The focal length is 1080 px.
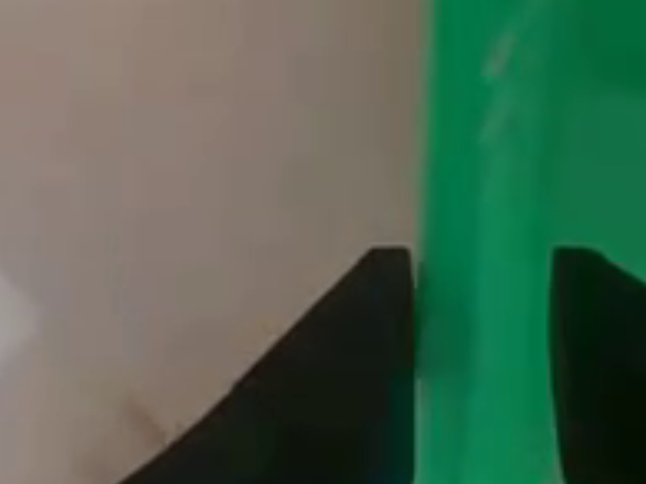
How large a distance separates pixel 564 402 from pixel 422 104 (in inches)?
1.91

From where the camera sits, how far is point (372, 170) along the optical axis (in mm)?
140

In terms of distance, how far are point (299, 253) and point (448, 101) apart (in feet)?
0.11

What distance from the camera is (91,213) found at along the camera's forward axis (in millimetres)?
152

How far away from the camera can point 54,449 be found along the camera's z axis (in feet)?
0.56

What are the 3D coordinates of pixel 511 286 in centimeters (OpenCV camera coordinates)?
(2.4, 0.5, 13.7)

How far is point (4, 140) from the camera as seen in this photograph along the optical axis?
15.1cm

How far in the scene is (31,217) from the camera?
0.506 ft

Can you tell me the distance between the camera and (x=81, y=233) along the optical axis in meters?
0.15

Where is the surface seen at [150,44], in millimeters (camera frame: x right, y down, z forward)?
(-23, -26, 140)

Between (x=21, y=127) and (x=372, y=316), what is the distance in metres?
0.08

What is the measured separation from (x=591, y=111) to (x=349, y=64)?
0.102 ft

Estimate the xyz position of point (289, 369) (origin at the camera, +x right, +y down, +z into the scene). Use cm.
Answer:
(-0.2, 0.9, 7.6)

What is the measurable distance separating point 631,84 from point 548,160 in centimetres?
1.4

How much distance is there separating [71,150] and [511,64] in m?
0.06

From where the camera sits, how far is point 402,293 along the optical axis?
9.0cm

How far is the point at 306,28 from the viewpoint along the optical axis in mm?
134

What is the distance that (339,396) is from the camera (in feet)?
0.23
